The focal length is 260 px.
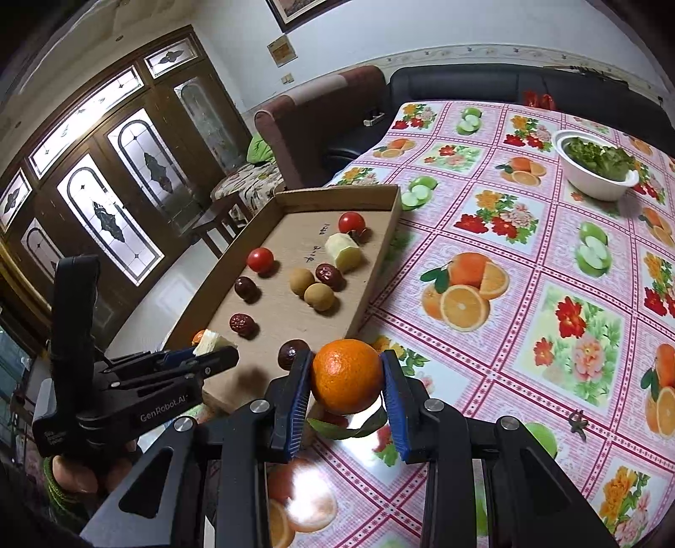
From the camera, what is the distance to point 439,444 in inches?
2.31

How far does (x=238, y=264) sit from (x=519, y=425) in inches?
13.90

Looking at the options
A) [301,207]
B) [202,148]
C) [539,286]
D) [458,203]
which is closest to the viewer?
[539,286]

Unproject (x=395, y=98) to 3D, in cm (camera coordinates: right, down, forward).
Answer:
(31.6, -119.1, 127.4)

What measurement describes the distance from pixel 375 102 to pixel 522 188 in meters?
1.60

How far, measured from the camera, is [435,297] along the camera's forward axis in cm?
22.6

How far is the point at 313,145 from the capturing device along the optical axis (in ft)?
4.21

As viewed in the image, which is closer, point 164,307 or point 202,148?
point 164,307

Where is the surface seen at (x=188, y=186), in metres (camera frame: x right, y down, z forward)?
(-1.825, -1.217, 2.465)

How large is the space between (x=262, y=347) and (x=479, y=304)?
0.686 ft

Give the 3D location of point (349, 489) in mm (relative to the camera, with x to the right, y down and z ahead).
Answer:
(4, 141, 144)

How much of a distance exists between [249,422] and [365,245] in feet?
0.83

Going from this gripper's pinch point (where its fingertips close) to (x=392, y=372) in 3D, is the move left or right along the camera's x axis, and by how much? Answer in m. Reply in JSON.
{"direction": "right", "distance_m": 0.017}

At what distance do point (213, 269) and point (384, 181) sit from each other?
0.935 feet

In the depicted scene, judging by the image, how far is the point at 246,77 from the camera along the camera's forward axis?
2.06 metres

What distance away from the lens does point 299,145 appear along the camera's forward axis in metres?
1.22

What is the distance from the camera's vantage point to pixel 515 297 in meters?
0.20

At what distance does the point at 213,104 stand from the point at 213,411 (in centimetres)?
342.7

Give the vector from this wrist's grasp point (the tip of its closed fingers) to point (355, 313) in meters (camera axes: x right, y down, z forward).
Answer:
(0.007, -0.018, 0.069)

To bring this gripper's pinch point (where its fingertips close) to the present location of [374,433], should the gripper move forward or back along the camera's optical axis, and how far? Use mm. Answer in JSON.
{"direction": "forward", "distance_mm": 39}

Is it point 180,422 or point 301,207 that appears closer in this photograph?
point 180,422

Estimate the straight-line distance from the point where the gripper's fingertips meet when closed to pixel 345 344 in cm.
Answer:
2.4

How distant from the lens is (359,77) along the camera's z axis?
125.7 centimetres

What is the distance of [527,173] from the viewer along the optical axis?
0.29m

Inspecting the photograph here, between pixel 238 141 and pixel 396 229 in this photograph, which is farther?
pixel 238 141

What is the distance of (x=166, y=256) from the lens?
99.01 inches

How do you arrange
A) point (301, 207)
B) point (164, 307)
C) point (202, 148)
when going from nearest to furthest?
point (301, 207), point (164, 307), point (202, 148)
